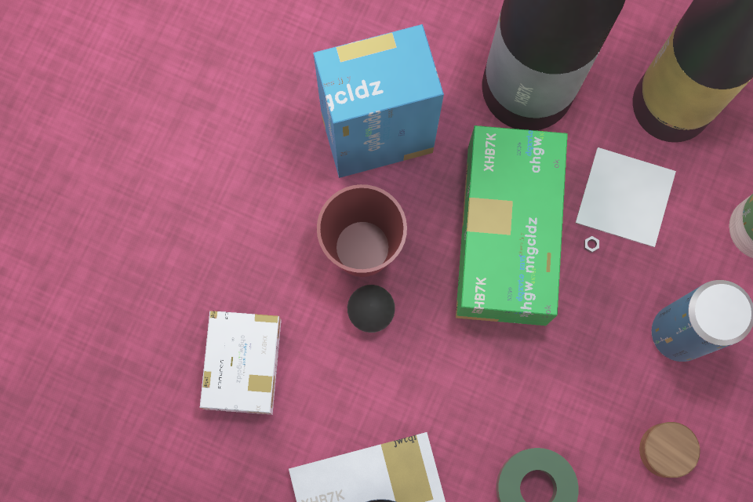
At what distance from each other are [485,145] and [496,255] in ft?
0.32

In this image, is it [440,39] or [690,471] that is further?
[440,39]

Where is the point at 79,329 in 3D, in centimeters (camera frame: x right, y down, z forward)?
(-26.9, 7.2, 105.6)

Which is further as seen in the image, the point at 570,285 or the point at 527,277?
the point at 570,285

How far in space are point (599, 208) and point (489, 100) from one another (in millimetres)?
143

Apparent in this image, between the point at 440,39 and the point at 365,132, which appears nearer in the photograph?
the point at 365,132

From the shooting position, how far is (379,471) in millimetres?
1022

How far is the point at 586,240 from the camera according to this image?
106.8 centimetres

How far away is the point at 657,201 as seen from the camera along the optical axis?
1.08 m

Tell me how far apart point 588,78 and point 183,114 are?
0.39 meters

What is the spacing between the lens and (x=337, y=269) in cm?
106.8

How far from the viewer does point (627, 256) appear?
107.2 centimetres

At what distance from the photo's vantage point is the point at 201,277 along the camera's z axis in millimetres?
1066

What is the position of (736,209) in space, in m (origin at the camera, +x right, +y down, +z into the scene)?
(0.331, -0.038, 1.070)

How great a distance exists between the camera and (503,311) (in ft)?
3.26

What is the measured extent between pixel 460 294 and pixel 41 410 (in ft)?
1.27

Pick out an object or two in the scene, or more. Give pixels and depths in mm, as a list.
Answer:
- cylinder [669,449]: 1015 mm
- box [512,226]: 1007 mm

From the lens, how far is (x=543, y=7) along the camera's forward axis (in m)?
0.85
